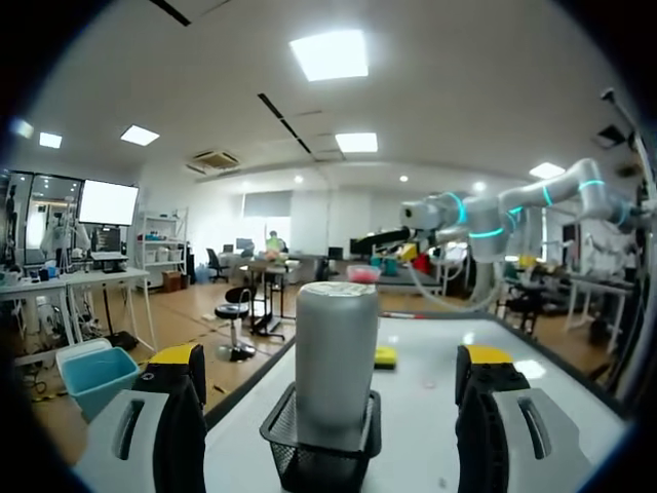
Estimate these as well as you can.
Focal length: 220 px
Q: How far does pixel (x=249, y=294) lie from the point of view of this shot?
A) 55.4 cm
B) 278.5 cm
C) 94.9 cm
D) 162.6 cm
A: D)
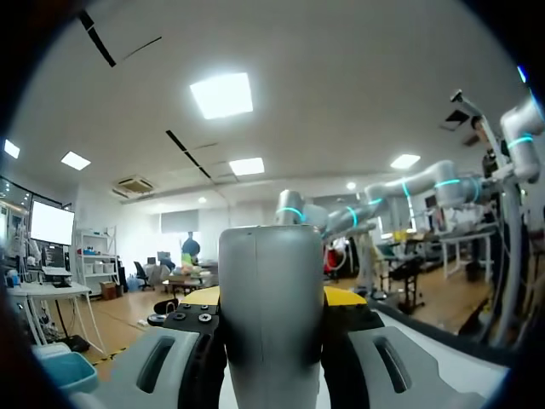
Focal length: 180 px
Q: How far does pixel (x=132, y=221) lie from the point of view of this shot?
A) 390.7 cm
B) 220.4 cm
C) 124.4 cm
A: A)
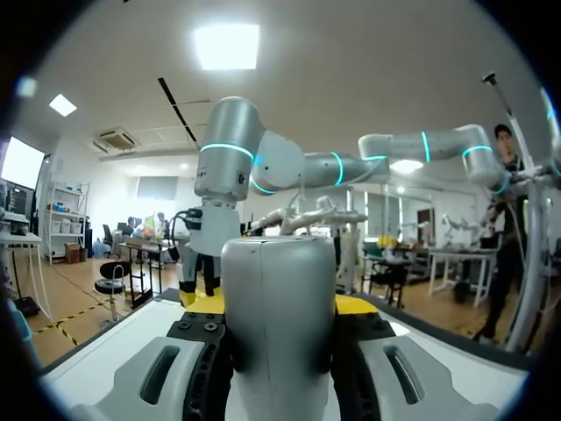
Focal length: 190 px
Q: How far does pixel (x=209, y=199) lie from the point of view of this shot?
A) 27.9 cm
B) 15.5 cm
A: A)
